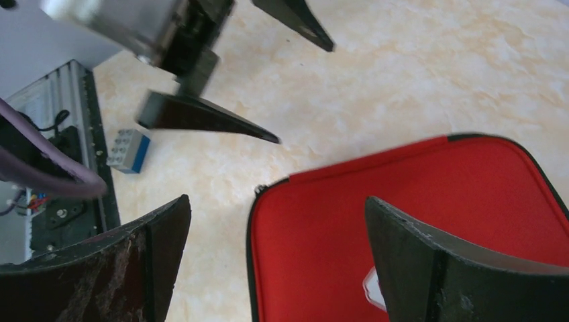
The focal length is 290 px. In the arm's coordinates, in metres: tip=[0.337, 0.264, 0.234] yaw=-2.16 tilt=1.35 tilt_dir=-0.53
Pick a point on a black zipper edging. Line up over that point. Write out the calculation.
Black zipper edging: at (260, 192)
Spot straight below the gripper: (312, 249)
Error right in the picture ~ -0.051 m
Error up in the picture ~ 0.058 m
Picture right, in the arm's axes = (cos(yaw), sin(yaw)) = (cos(-2.16), sin(-2.16)) = (-0.556, -0.831)
Picture up, in the arm's axes = (-sin(yaw), cos(yaw)) = (0.831, -0.556)
Move = error right * picture right + error up * picture up = -0.051 * (-0.556, -0.831) + 0.058 * (0.831, -0.556) = (0.077, 0.010) m
New position = tip + move = (0.337, 0.264) + (0.077, 0.010) = (0.414, 0.274) m
Distance to move = sqrt(0.077**2 + 0.010**2) = 0.078 m
Already lined up (within 0.02 m)? 0.078 >= 0.02, so no
